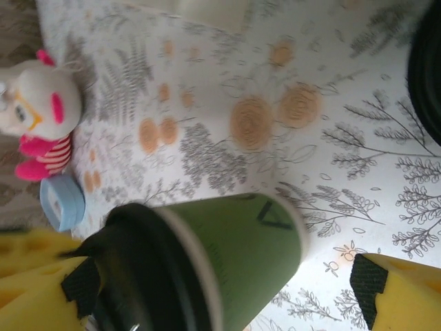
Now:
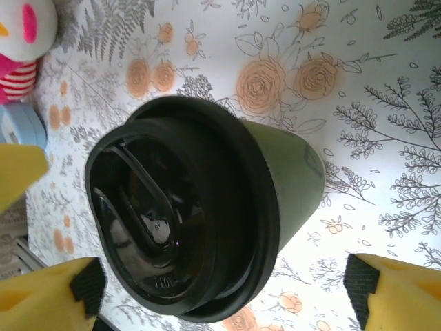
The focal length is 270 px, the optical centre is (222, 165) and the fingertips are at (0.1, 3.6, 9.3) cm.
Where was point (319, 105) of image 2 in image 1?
[306, 131]
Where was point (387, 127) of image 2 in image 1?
[376, 141]
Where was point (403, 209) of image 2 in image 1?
[415, 225]
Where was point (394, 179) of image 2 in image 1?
[397, 194]
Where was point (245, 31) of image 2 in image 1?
[227, 77]
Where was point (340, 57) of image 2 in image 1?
[315, 83]
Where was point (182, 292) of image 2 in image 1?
out of view
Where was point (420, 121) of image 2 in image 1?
[407, 130]
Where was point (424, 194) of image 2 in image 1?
[433, 205]
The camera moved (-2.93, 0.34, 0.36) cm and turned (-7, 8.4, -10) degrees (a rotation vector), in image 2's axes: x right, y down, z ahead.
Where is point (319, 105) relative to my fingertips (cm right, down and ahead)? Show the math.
Match in image 1: (306, 131)
Lens distortion: small
Corrected for the turn = (306, 131) rotated by (7, -8.4, 10) degrees = (273, 110)
Disparity in x = 273 - 319 = -46 px
Pixels from centre = 273 - 222 = 51 px
Depth = (focal length * move right - pixels from centre * move ahead) / disparity = (270 * (-2.93) - 51 * 0.36) / (-46) = (-791.1 - 18.36) / (-46) = -809.46 / (-46) = 17.6 cm
Right of the camera = (x - centre x) * depth / focal length = (319 - 222) * 17.6 / 270 = 6.3 cm
Down from the camera = (y - centre y) * depth / focal length = (105 - 165) * 17.6 / 270 = -3.9 cm
From the fingertips = (right, down, depth) - fingertips = (6.3, -3.9, 17.6) - (0.1, 3.6, 9.3) = (6.2, -7.5, 8.3) cm
Between the fingers? no
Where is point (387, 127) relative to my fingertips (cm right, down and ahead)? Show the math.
Match in image 1: (376, 141)
Lens distortion: small
Corrected for the turn = (376, 141) rotated by (7, -8.4, 10) degrees = (333, 133)
Disparity in x = 333 - 387 = -54 px
Pixels from centre = 333 - 222 = 111 px
Depth = (focal length * move right - pixels from centre * move ahead) / disparity = (270 * (-2.93) - 111 * 0.36) / (-54) = (-791.1 - 39.96) / (-54) = -831.06 / (-54) = 15.4 cm
Right of the camera = (x - centre x) * depth / focal length = (387 - 222) * 15.4 / 270 = 9.4 cm
Down from the camera = (y - centre y) * depth / focal length = (127 - 165) * 15.4 / 270 = -2.2 cm
From the fingertips = (right, down, depth) - fingertips = (9.4, -2.2, 15.4) - (0.1, 3.6, 9.3) = (9.3, -5.8, 6.1) cm
Between the fingers? no
